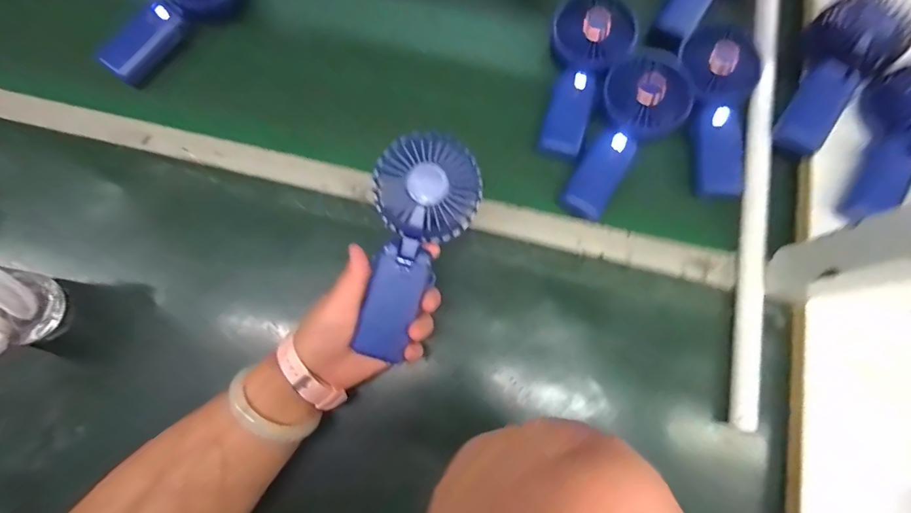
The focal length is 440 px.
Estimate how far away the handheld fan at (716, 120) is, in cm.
46.6
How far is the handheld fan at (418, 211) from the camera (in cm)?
35.5
